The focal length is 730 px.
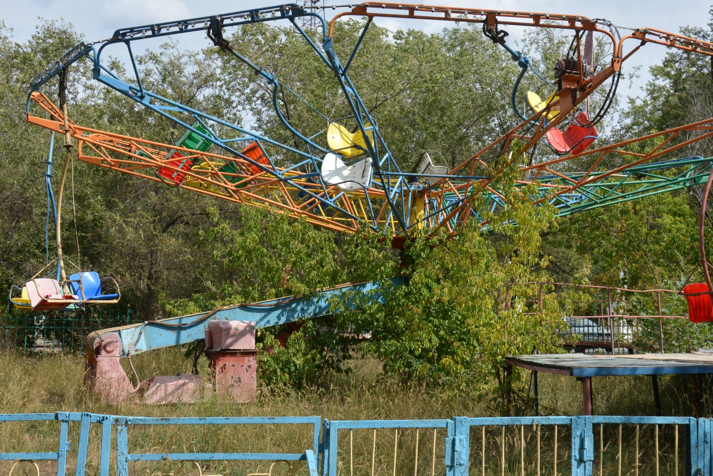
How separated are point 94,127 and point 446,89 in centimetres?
1266

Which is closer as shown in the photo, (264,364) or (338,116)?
(264,364)

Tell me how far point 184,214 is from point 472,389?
12514mm

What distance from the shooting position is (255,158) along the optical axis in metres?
12.1

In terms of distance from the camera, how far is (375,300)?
41.2 ft

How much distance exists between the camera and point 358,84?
1015 inches

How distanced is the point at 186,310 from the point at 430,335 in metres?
6.27

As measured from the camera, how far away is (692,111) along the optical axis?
24491mm

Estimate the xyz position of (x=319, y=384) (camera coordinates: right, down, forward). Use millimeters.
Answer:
(-663, 2664, 13421)

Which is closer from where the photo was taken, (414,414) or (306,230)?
(414,414)

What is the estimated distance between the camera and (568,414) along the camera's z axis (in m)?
11.3

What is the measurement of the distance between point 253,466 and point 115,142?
6597 mm

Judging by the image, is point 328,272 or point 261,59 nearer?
point 328,272

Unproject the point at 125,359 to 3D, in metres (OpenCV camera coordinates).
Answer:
(-4.79, 2.51, 15.50)

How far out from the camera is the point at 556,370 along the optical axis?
8.48m

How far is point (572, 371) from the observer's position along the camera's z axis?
8.28 metres

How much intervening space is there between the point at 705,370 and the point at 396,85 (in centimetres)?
1876

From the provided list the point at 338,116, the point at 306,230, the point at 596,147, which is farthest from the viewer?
the point at 596,147

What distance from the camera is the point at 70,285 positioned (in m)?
10.5

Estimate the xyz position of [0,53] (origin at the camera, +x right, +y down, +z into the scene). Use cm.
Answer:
(-1068, -554, 2261)

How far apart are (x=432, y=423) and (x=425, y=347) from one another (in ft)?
19.0

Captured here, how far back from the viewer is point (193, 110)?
429 inches

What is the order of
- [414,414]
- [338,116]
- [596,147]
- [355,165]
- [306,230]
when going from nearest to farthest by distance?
[414,414], [355,165], [306,230], [338,116], [596,147]
